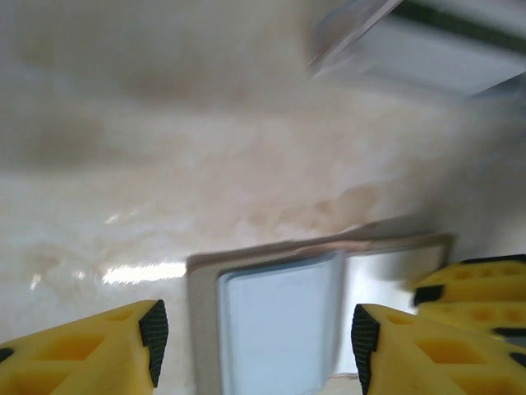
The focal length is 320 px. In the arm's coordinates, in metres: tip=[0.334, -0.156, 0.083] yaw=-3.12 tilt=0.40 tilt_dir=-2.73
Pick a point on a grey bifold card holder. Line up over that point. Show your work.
Grey bifold card holder: pixel (265, 304)
Going straight down, the gripper lands at: (207, 230)
Gap right in the image ≈ 0.028 m
Gap up in the image ≈ -0.044 m
Image right, in the arm's axes = (cos(yaw), sin(yaw)) = (cos(-3.12), sin(-3.12)) = (-1.000, -0.022)
Image up, in the arm's axes = (-sin(yaw), cos(yaw)) = (0.022, -1.000)
Move = gap right * image right + gap up * image up = 0.028 * (-1.000, -0.022) + (-0.044) * (0.022, -1.000) = (-0.029, 0.043) m
Goal = tip + move = (0.334, -0.156) + (-0.029, 0.043) = (0.305, -0.113) m
Length of the move = sqrt((-0.029)^2 + 0.043^2) = 0.052 m
Lined up to begin with (within 0.02 m)? 0.052 >= 0.02, so no
